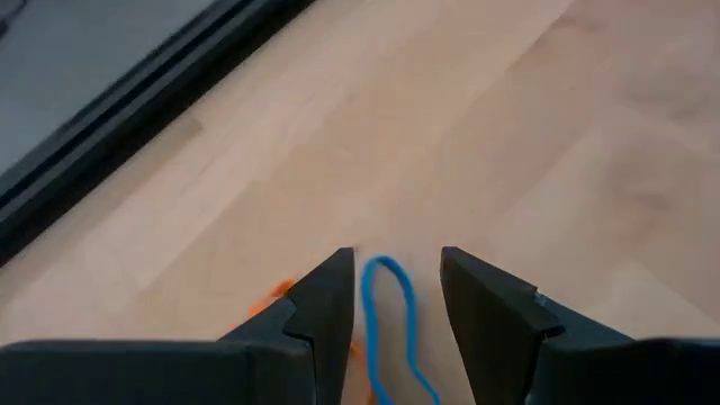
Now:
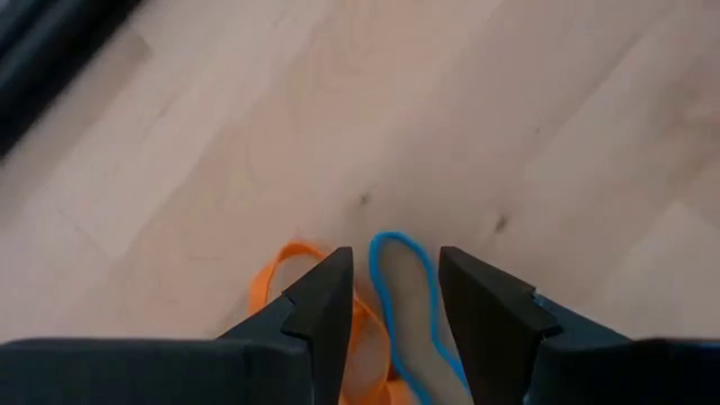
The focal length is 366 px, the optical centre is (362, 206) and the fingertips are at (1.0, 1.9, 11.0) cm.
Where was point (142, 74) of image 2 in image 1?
[192, 145]
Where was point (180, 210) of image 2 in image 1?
[204, 249]
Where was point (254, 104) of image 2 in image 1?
[277, 166]
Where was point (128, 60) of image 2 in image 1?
[182, 137]
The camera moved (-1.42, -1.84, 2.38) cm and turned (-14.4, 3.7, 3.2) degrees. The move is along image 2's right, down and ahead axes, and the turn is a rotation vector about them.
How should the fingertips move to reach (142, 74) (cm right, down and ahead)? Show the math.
Match in image 1: (192, 145)
Lens distortion: small
With the camera's turn undone = (192, 145) rotated by (14.4, -3.7, -3.2) degrees = (141, 52)
Shift in y = 52 - 74 = -22 px
Pixels from centre = 52 - 206 = -154 px
Depth = (focal length * move down - pixels from centre * move ahead) / shift = (366 * (-1.84) - (-154) * 2.38) / (-22) = (-673.44 - (-366.52)) / (-22) = -306.92 / (-22) = 14.0 cm
Right of the camera ≈ -8.6 cm
Down from the camera ≈ -5.1 cm
Offset = (right, down, depth) - fingertips = (-8.6, -5.1, 14.0) - (1.0, 1.9, 11.0) = (-9.6, -7.0, 3.0) cm
Would closing now pinch that exact spot? no
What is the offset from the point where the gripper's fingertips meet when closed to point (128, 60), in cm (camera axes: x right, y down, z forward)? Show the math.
Match in image 1: (182, 137)
Lens distortion: small, but the parallax is too slight for a reliable depth
Depth by eye ≈ 14.6 cm
Right of the camera ≈ -9.5 cm
Down from the camera ≈ -5.9 cm
Offset = (right, down, depth) - fingertips = (-9.5, -5.9, 14.6) - (1.0, 1.9, 11.0) = (-10.5, -7.8, 3.6) cm
Would closing now pinch that exact spot? no
